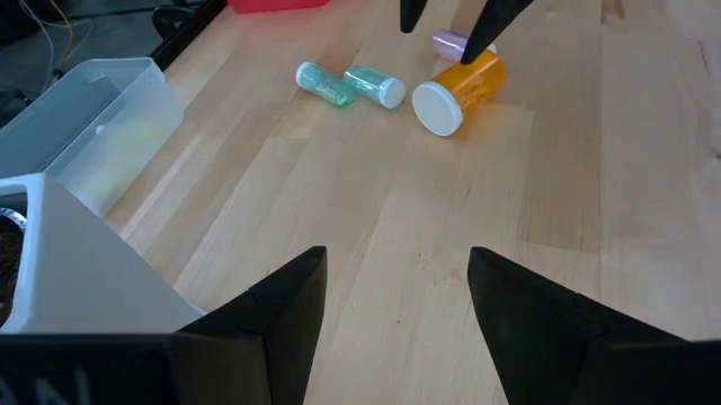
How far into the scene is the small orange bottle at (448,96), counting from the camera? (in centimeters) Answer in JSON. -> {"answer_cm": 27.2}
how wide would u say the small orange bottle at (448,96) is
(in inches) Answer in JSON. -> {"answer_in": 1.5}
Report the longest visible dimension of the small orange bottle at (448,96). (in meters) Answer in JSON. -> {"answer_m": 0.079}
